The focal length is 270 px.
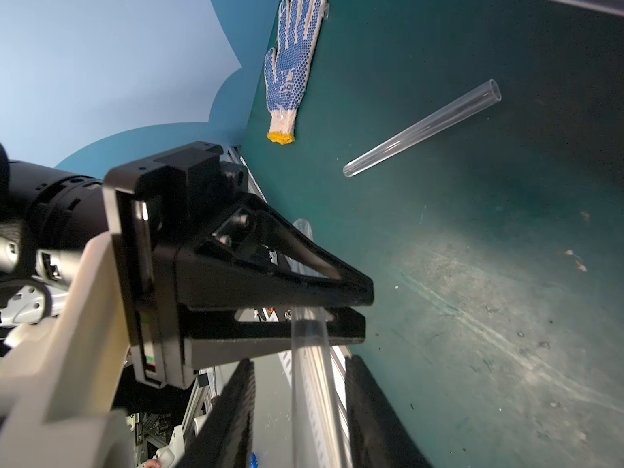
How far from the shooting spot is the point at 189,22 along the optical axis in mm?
440

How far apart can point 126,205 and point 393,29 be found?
280 millimetres

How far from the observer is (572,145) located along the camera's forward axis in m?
0.165

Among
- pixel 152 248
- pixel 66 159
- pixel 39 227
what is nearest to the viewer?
pixel 152 248

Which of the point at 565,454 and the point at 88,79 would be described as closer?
the point at 565,454

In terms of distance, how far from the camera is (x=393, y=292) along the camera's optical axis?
0.857ft

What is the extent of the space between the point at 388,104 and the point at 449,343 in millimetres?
202

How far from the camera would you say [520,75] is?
0.601 ft

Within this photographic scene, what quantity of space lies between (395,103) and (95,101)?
1.706 feet

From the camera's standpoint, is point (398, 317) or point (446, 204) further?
point (398, 317)

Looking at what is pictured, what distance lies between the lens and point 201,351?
0.118m

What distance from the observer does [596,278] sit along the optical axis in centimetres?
15.9

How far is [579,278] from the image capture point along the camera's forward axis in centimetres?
16.4

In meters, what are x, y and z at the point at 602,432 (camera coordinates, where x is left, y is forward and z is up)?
(-0.151, 0.159, -0.097)

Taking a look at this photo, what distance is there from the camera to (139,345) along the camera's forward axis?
116 mm

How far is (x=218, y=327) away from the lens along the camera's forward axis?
12.2 centimetres

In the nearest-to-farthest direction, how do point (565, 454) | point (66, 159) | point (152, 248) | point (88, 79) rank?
point (152, 248), point (565, 454), point (88, 79), point (66, 159)

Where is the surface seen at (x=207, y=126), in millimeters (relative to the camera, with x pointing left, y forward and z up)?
(226, 563, 216)

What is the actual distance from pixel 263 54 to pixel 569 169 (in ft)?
1.688

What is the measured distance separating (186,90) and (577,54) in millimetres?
547

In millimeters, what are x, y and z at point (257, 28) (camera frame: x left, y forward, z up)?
(101, 481, 353)

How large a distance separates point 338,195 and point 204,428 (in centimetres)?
27.1

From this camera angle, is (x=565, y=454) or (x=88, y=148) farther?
(x=88, y=148)
